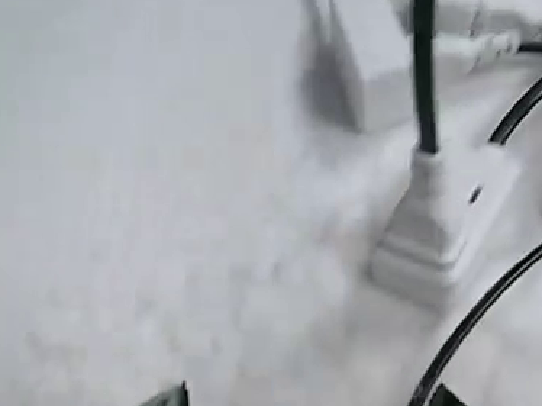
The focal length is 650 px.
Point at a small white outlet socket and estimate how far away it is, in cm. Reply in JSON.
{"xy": [428, 248], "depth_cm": 19.3}
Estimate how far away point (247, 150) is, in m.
0.264
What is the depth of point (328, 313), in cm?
22.3
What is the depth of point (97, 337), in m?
0.243
